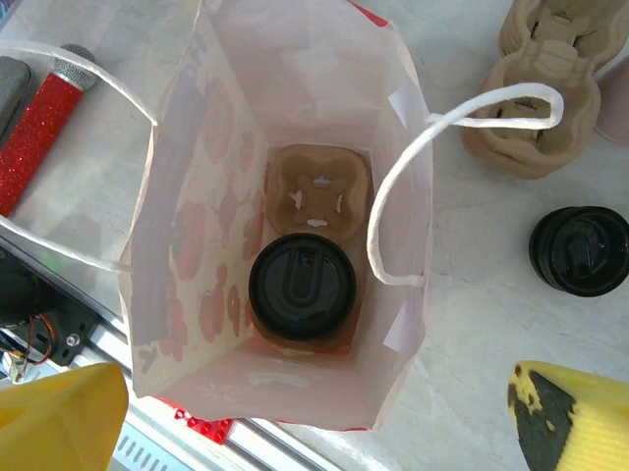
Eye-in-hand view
how far to strafe and how far to raise or lower to aim at the paper bag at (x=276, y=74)
1. 2.6 centimeters to the left, 5.5 centimeters up
2. 2.6 centimeters to the right, 5.5 centimeters up
3. 2.6 centimeters to the right, 5.5 centimeters down
4. 2.6 centimeters to the left, 5.5 centimeters down
1
How far forward, along the gripper's axis, is the paper bag from the tips of the jaws?
1. 36.0 centimeters
2. 23.1 centimeters
3. 14.8 centimeters
2
